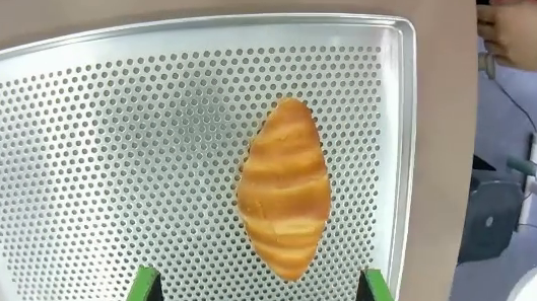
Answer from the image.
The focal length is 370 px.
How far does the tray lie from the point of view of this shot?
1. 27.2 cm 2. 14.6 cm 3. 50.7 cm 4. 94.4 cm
1.

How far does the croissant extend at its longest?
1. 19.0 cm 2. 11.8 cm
2.

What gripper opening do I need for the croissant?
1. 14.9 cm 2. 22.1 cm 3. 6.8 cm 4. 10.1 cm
3.

